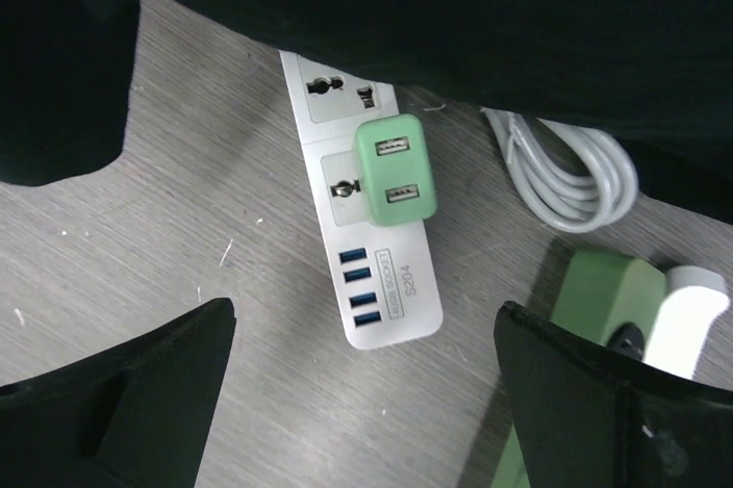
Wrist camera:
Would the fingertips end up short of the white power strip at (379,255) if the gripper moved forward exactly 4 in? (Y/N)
N
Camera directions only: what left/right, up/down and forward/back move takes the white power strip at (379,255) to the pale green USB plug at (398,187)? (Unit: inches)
right by 0.2 in, up by 1.0 in, back by 1.7 in
